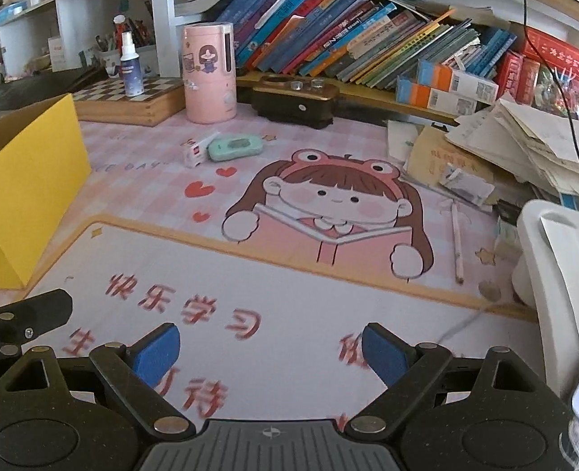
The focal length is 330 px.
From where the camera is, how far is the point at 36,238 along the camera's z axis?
266 mm

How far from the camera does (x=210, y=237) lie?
0.309 m

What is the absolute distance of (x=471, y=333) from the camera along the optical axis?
237 millimetres

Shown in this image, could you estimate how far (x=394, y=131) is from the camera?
0.506 m

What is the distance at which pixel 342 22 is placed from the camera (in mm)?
517

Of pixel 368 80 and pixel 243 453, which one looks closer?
pixel 243 453

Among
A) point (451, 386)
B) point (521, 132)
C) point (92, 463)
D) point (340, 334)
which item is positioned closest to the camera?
point (92, 463)

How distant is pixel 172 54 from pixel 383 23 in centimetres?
40.8

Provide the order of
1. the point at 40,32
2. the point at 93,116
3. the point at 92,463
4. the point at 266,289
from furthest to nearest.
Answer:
the point at 40,32 > the point at 93,116 > the point at 266,289 > the point at 92,463

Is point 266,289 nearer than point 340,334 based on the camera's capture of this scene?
No

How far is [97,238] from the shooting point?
299mm

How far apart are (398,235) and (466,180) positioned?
16.7cm

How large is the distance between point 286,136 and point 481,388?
1.499 feet

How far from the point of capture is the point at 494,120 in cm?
44.0

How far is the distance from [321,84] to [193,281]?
1.296ft

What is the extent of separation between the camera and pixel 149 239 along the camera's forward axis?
0.302 m

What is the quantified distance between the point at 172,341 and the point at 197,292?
0.149m

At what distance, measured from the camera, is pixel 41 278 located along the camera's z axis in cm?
25.4

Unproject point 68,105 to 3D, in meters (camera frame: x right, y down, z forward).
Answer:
(-0.263, -0.161, 0.318)

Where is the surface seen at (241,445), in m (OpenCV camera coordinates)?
(-0.008, 0.035, 0.048)

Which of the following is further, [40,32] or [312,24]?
[40,32]

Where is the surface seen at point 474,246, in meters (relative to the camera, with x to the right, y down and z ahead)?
(0.196, 0.010, 0.316)

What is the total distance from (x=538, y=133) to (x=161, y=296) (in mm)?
469
